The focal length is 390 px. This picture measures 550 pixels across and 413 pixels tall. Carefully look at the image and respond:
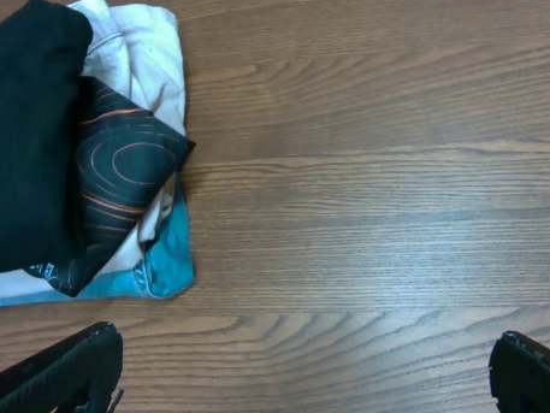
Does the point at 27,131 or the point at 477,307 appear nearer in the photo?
the point at 27,131

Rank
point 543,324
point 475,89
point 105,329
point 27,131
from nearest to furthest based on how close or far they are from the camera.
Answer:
1. point 105,329
2. point 27,131
3. point 543,324
4. point 475,89

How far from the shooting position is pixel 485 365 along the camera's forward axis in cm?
31.6

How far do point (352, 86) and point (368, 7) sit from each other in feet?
0.368

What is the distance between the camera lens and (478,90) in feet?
1.301

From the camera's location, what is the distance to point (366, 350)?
33.9cm

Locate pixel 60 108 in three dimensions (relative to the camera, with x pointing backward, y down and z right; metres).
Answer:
(-0.292, -0.070, -0.152)

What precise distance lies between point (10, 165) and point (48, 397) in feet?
0.817

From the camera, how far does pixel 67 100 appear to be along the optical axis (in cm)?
29.6

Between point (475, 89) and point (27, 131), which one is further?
point (475, 89)

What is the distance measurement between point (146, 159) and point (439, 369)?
0.997ft

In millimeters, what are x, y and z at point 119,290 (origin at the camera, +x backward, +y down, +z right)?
(-371, 77, -141)

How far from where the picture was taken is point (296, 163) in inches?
16.17

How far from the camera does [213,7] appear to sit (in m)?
0.503

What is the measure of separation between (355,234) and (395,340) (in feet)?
0.337

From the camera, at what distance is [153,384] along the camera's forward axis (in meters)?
0.367

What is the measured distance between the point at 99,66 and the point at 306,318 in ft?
0.996

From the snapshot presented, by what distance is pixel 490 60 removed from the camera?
40.5 cm

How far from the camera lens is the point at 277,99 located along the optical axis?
441 millimetres

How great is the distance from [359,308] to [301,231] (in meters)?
0.092

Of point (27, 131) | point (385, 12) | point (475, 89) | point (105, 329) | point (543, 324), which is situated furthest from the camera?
point (385, 12)

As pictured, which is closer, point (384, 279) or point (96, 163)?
point (96, 163)

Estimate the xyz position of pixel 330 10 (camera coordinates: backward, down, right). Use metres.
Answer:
(-0.467, -0.237, 0.068)
